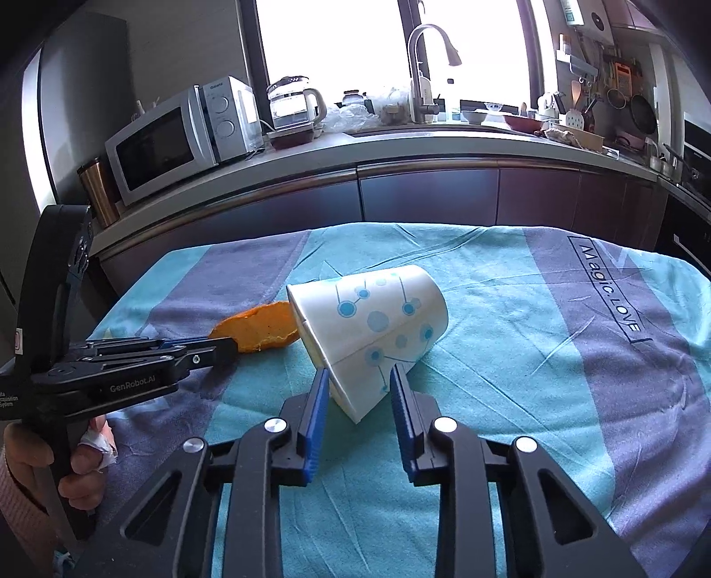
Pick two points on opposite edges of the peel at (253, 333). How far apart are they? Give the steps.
True span ≈ 3.2 cm
Edge pixels: (248, 309), (257, 352)
Span in pixels = √((257 - 248)² + (352 - 309)²) = 44 px
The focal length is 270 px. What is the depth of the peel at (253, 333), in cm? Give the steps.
Distance = focal length × true span / span in pixels = 270 × 3.2 / 44 = 19.6 cm
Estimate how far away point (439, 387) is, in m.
0.16
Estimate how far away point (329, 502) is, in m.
0.11
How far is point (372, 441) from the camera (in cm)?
13.7
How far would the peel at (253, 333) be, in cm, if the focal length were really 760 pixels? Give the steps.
Distance = focal length × true span / span in pixels = 760 × 3.2 / 44 = 55.3 cm
